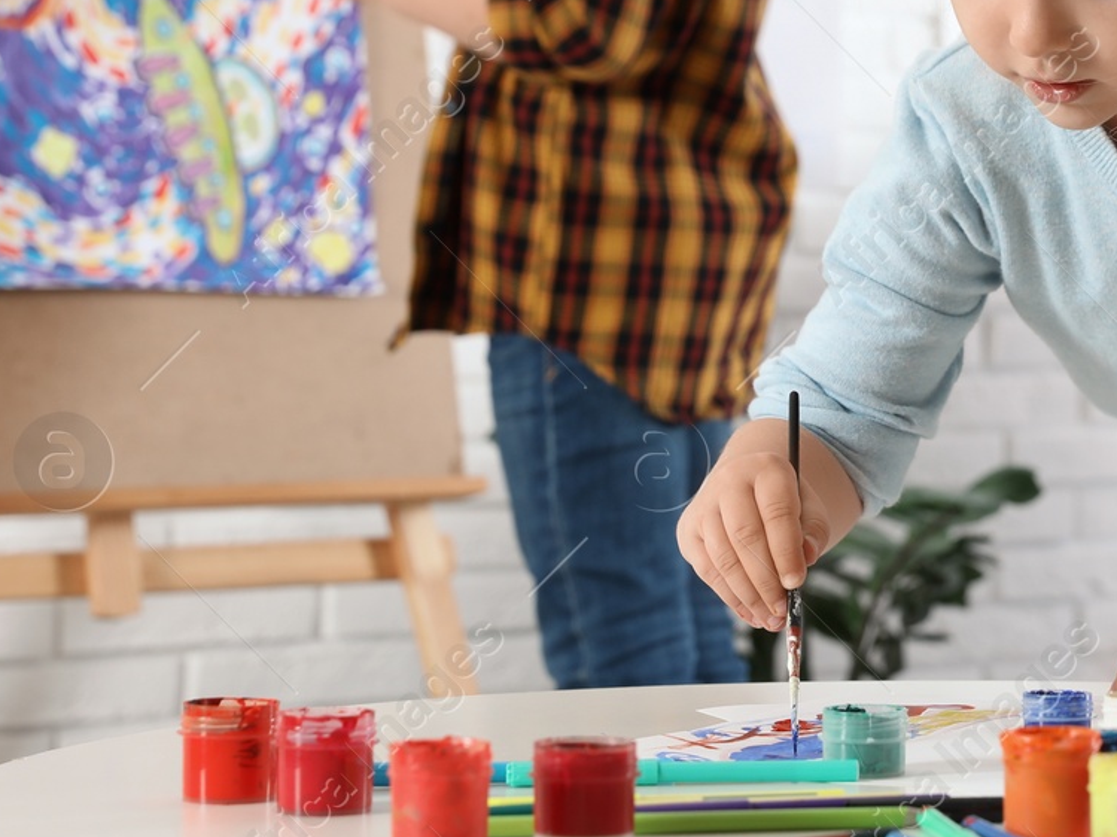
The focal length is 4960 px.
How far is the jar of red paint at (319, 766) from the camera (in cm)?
185.7
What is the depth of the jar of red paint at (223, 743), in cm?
189.7
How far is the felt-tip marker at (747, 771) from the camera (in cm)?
191.5
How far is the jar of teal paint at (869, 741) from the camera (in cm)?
196.5
